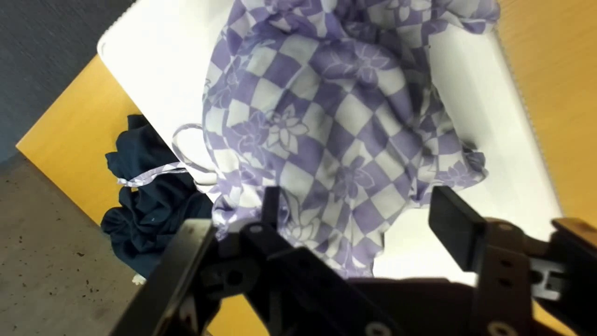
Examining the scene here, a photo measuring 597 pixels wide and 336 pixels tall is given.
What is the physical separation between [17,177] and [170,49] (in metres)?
0.499

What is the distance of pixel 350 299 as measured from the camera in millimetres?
79

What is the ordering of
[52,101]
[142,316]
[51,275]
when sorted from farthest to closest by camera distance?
[52,101], [51,275], [142,316]

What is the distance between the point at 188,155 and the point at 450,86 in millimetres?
224

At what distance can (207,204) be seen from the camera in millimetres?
476

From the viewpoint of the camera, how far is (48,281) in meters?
0.553

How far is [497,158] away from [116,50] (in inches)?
12.18

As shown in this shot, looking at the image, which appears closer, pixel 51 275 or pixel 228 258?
pixel 228 258

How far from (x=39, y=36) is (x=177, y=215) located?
1.347 metres

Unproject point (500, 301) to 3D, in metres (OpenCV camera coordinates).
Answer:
(0.045, 0.030, 0.077)

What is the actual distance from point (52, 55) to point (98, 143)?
1151 mm

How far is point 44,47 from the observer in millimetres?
1368

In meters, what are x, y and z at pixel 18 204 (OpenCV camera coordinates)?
(-0.461, 0.060, 0.566)

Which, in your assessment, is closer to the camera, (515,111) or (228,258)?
(228,258)

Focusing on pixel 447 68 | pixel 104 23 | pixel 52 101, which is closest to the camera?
pixel 447 68

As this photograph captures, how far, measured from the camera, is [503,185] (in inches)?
10.08

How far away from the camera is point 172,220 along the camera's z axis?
1.567 ft

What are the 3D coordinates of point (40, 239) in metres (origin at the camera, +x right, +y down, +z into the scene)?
(-0.427, 0.118, 0.569)

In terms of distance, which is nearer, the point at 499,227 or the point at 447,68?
the point at 499,227

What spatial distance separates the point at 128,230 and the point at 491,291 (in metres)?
0.515

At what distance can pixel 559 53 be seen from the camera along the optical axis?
1.142ft

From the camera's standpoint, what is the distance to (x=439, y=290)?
0.299 feet

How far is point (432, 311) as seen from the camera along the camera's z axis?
0.084m
